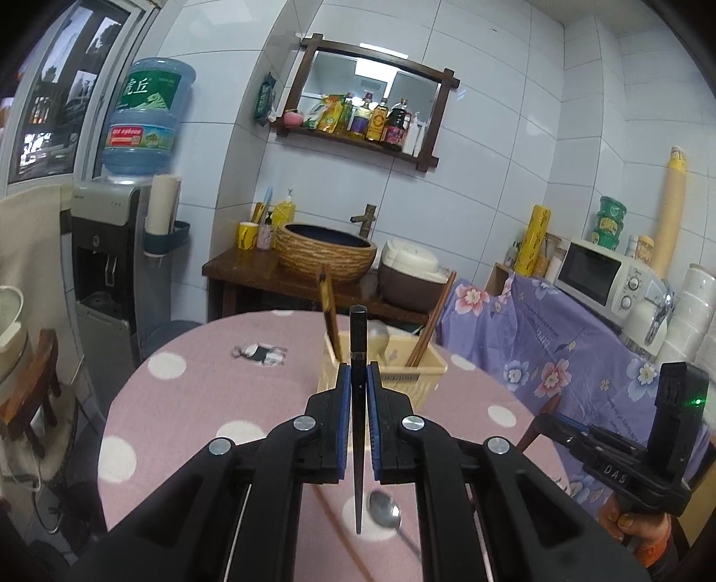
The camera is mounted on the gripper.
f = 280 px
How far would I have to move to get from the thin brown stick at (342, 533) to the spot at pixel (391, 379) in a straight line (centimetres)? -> 19cm
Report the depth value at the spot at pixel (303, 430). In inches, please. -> 3in
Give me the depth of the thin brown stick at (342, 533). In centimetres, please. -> 22cm
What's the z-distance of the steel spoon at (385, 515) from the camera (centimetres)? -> 24cm
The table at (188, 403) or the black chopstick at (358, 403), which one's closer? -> the black chopstick
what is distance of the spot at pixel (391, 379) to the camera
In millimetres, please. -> 290mm
